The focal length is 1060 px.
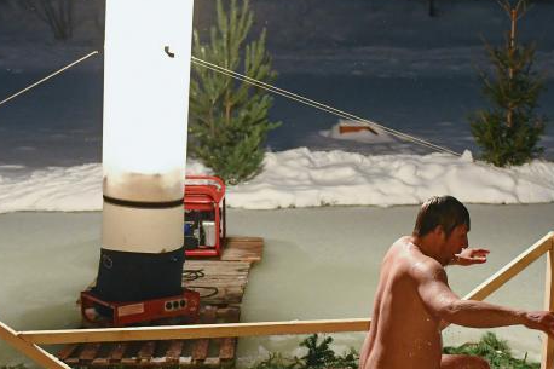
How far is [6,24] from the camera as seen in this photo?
29543 mm

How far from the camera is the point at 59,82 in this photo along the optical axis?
70.9ft

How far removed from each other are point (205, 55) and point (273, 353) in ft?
17.8

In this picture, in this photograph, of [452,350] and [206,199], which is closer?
[452,350]

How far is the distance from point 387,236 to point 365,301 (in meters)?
1.98

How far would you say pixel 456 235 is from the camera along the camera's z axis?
4.49 meters

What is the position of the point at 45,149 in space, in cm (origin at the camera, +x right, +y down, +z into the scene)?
(-321, -49, 1473)

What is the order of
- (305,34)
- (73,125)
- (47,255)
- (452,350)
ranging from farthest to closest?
(305,34) → (73,125) → (47,255) → (452,350)

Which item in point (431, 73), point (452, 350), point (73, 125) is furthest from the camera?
point (431, 73)

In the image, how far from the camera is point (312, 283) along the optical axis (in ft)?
27.7

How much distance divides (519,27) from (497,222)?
1994cm

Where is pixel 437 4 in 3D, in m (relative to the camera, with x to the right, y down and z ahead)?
(4.60, -5.16, 31.31)

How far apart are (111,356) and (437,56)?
20.4 m

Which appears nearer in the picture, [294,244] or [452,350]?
[452,350]

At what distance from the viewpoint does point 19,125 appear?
16613 mm

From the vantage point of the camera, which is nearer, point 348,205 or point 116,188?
point 116,188

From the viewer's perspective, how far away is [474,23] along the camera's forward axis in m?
29.7

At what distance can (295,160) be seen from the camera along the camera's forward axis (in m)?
12.7

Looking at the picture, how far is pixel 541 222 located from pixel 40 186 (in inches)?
211

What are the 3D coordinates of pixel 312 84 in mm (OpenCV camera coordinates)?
(700, -1975, 21326)

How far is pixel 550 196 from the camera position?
1157 cm

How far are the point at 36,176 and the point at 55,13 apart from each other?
1665cm

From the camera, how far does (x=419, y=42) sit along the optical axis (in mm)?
28316
